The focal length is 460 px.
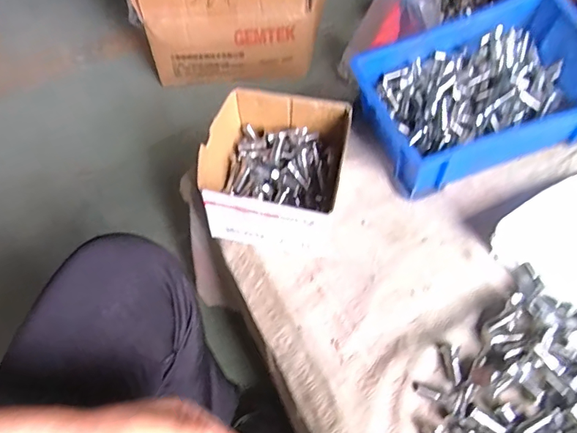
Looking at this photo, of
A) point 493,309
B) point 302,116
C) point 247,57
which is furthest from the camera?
point 247,57

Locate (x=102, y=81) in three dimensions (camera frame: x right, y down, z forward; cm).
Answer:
(-45.7, -32.2, 115.0)

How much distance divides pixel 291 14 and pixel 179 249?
536 mm

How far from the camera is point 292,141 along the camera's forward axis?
530 mm

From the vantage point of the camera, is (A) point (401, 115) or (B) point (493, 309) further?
(A) point (401, 115)

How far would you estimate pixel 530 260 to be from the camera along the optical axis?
0.490m

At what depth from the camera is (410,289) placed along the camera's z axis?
48.0 centimetres

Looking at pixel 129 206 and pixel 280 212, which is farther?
pixel 129 206

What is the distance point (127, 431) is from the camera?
26.5cm

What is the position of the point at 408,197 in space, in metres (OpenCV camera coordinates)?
(0.138, -0.019, 0.538)

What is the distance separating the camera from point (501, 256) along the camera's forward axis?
494 millimetres

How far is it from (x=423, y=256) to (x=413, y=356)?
11.7 cm

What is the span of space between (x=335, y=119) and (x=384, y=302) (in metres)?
0.206

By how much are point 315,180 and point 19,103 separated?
95.8cm

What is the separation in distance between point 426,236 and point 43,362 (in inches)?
15.80

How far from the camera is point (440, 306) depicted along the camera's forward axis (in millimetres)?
472

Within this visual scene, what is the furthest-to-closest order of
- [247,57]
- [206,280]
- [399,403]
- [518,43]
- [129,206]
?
[247,57] > [129,206] > [206,280] > [518,43] > [399,403]

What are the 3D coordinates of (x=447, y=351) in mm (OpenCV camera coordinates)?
(153, 131, 431)

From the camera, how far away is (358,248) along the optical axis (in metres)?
0.506

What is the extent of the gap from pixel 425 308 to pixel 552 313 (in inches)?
4.79

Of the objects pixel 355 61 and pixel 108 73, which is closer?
pixel 355 61

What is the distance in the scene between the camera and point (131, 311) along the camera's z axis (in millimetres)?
383

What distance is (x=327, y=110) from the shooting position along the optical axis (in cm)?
51.5
